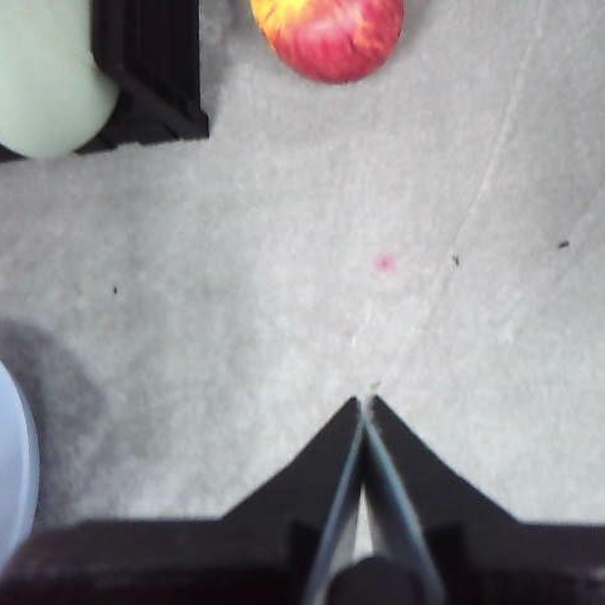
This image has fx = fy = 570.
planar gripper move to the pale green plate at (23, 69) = 12.8 cm left / 7.6 cm up
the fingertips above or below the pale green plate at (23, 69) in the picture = below
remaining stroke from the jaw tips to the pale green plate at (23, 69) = 11.4 cm
